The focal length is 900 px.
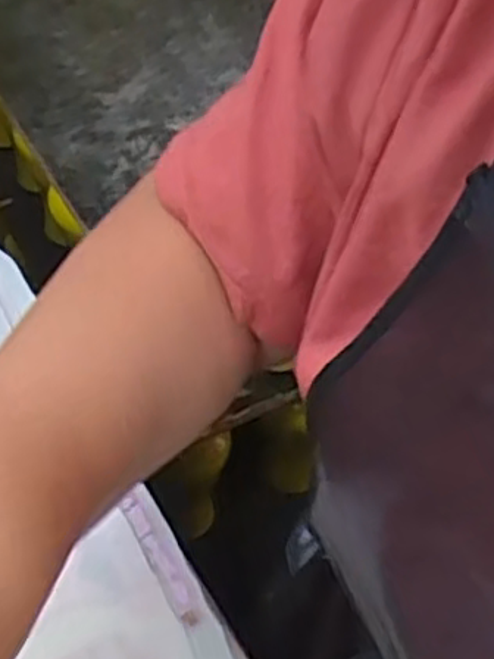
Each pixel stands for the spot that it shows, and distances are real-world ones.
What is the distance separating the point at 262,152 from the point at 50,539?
14.2 cm

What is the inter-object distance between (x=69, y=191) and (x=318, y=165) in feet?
1.517

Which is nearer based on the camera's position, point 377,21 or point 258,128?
point 377,21

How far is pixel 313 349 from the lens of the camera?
32.8cm

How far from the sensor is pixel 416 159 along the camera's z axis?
256 millimetres

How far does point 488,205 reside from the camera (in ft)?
0.794

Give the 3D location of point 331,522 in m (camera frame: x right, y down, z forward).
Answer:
(0.028, 0.063, 0.306)

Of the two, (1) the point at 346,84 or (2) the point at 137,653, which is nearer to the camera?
(1) the point at 346,84

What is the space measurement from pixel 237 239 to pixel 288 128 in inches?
2.08

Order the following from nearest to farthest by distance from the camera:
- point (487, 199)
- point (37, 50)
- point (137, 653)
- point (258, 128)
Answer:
point (487, 199) < point (258, 128) < point (137, 653) < point (37, 50)

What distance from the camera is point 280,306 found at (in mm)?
337

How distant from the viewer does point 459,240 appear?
25.2 cm

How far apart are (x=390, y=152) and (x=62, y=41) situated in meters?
0.728

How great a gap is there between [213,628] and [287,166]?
8.33 inches

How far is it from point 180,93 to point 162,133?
0.067m

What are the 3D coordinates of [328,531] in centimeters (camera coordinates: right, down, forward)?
(2.7, 6.7, 31.0)

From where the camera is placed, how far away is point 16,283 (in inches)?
21.53

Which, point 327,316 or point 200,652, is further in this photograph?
point 200,652

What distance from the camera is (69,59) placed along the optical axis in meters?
0.879

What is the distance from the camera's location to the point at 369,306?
0.297 meters

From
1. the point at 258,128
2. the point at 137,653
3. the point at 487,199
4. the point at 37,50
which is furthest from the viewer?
the point at 37,50

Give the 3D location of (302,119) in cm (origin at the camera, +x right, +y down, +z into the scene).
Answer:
(1.7, -6.6, 27.9)

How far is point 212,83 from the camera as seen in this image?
0.848m
